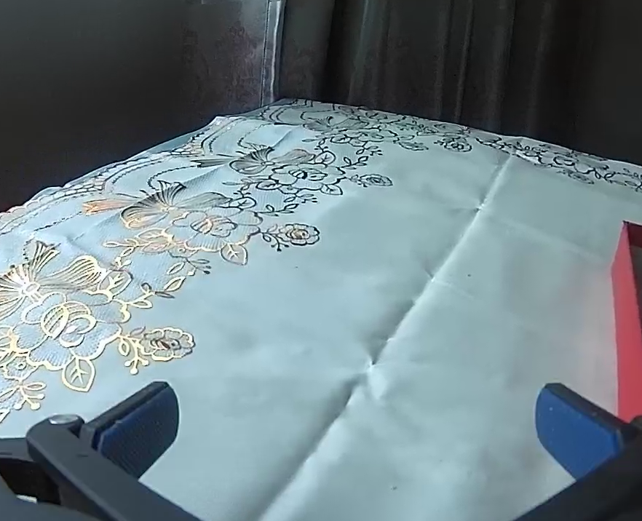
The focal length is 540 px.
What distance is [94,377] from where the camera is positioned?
207mm

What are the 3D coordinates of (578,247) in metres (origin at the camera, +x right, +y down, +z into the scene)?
(0.167, -0.009, 0.325)

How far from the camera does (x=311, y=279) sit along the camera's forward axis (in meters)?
0.28

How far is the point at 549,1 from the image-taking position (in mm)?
970

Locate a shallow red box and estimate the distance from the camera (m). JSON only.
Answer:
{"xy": [632, 319], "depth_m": 0.205}

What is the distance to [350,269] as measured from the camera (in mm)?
291

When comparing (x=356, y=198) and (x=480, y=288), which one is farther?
(x=356, y=198)

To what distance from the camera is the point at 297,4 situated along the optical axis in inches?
24.41

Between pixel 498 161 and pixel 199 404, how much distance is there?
13.97 inches

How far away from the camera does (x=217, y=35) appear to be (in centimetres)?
67.2

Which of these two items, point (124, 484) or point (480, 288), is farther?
point (480, 288)

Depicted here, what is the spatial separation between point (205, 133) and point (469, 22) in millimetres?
519

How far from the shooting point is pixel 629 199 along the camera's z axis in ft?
1.36

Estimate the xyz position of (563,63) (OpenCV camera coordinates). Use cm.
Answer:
(54.4, -45.0, 108.7)

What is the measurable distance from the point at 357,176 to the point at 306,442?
274mm

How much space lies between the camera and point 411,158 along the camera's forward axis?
456 mm

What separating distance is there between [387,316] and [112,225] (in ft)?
0.60

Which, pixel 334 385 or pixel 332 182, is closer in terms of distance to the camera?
pixel 334 385
